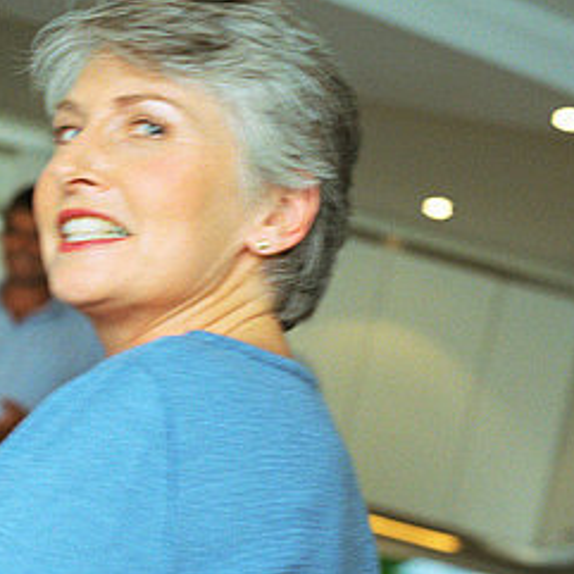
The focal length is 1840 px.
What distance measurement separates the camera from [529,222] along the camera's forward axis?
6.99m

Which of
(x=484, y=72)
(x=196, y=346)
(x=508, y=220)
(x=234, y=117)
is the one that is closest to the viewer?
(x=196, y=346)

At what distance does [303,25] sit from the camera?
130 cm

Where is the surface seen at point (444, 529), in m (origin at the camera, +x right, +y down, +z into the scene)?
(0.62, 0.97, 7.40)

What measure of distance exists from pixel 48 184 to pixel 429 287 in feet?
20.6

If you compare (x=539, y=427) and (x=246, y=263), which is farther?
(x=539, y=427)

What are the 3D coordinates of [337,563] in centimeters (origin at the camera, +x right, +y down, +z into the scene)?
(3, 16, 109)

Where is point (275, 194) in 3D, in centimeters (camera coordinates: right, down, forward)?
(-1, -7, 130)

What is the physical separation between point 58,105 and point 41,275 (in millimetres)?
3568

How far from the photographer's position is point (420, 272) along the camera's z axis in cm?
755

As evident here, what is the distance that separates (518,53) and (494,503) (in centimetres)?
309

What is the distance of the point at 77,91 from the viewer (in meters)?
1.32

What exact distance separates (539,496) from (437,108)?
2.74 metres

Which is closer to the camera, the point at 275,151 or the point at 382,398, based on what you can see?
the point at 275,151

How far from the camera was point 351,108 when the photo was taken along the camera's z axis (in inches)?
53.3

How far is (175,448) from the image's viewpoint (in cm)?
100

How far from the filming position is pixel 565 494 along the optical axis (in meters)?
7.29

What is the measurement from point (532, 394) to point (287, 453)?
21.8ft

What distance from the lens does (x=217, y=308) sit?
130 cm

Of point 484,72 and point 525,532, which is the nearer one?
point 484,72

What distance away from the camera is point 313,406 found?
112 centimetres

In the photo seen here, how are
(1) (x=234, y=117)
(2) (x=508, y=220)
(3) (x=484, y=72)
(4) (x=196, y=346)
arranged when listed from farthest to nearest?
1. (2) (x=508, y=220)
2. (3) (x=484, y=72)
3. (1) (x=234, y=117)
4. (4) (x=196, y=346)

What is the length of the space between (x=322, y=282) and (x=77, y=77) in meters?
0.24
